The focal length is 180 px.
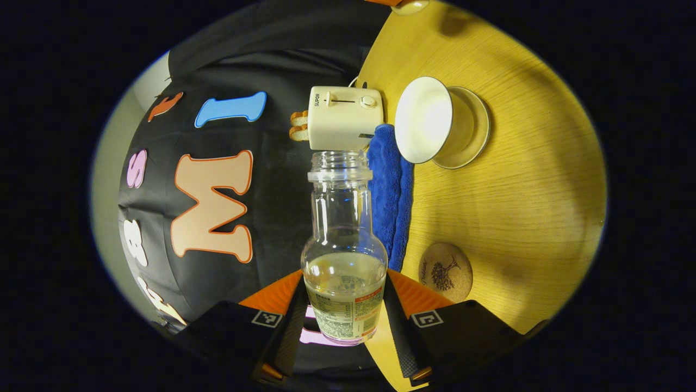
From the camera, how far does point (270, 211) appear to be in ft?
1.525

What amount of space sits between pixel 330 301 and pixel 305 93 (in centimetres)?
65.9

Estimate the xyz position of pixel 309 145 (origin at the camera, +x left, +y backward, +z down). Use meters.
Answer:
(0.116, -0.503, -0.191)

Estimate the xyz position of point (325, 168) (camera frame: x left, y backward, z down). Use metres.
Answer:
(0.012, -0.095, -0.020)

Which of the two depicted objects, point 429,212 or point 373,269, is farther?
point 429,212

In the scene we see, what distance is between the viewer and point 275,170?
0.474m

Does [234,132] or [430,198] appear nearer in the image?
[430,198]

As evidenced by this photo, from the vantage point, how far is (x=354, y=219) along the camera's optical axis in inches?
3.91

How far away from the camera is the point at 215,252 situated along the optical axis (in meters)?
0.414

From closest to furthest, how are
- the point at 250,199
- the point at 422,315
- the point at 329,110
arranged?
the point at 422,315 < the point at 329,110 < the point at 250,199

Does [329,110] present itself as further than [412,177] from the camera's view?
Yes

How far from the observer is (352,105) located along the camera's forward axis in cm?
29.0

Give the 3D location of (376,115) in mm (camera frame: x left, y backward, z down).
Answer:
(-58, -302, -187)

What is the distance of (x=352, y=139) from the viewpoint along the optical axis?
37.9cm

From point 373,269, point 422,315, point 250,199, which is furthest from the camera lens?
point 250,199

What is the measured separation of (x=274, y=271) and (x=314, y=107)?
51.5 centimetres

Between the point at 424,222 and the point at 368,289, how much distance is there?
0.475 ft

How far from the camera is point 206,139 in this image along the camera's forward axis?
1.348 feet

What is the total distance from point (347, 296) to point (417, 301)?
0.143 ft

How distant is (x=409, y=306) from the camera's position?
0.078 meters

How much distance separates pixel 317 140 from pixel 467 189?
1.077 ft

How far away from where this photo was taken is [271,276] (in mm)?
463

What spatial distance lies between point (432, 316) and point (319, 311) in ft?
0.256
